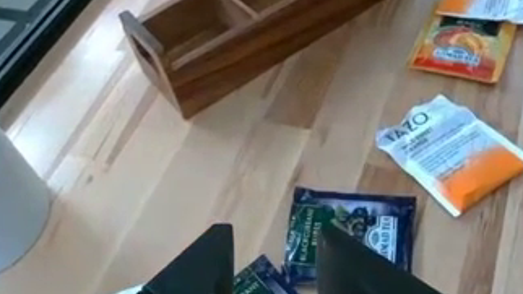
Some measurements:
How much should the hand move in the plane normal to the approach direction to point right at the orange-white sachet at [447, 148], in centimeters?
Move 12.7 centimeters to the right and 5.3 centimeters down.

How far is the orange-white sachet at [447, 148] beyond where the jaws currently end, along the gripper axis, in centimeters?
Approx. 22.9 centimeters.

